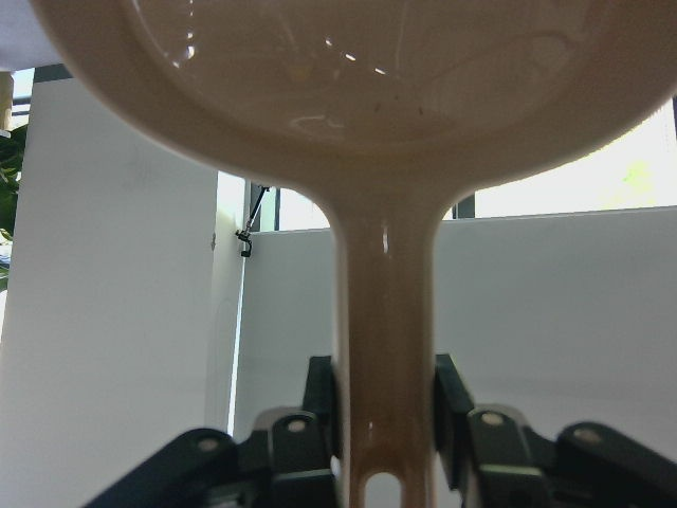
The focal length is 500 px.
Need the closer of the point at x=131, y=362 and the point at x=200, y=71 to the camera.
the point at x=200, y=71
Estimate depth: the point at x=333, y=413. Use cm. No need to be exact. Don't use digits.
thirteen centimetres
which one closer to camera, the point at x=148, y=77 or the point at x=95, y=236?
the point at x=148, y=77
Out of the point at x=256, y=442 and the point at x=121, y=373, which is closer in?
the point at x=256, y=442
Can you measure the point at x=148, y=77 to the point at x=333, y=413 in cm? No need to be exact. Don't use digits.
thirteen centimetres
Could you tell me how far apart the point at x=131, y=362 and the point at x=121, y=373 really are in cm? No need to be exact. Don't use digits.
five centimetres
